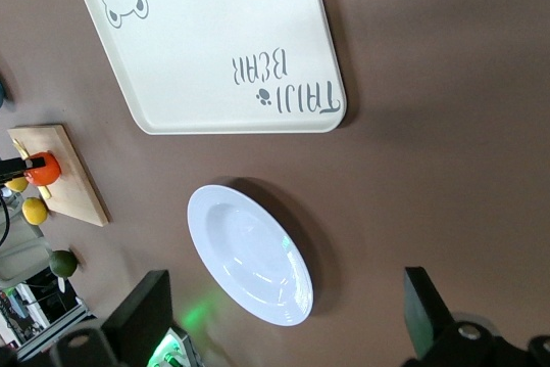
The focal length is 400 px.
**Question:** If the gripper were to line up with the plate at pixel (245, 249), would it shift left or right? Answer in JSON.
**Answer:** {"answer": "left"}

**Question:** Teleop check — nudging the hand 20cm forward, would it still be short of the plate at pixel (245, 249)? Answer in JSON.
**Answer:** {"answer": true}

